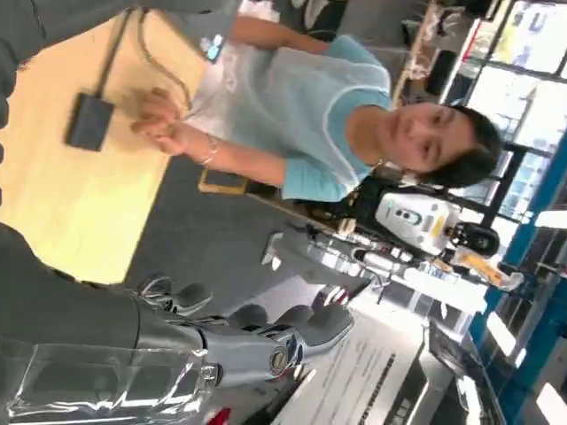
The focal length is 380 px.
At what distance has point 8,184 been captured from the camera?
41.9 cm

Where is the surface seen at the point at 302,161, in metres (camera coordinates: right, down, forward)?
(0.044, -0.123, 0.932)

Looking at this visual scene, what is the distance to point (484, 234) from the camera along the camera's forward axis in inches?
80.98

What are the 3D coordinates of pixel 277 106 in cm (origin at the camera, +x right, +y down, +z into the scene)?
(-1.7, -26.6, 96.5)

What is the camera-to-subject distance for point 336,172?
955 mm

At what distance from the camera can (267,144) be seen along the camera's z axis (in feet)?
3.36

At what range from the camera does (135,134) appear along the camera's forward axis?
57.6 centimetres

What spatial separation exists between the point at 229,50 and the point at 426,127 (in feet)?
1.71

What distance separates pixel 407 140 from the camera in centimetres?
82.3

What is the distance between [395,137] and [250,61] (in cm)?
42.3

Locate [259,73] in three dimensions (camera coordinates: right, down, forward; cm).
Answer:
(-6.5, -35.8, 98.3)

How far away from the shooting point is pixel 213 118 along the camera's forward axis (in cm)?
101.6

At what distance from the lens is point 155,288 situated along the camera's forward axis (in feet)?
6.98

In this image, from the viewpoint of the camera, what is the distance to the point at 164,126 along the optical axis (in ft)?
1.86
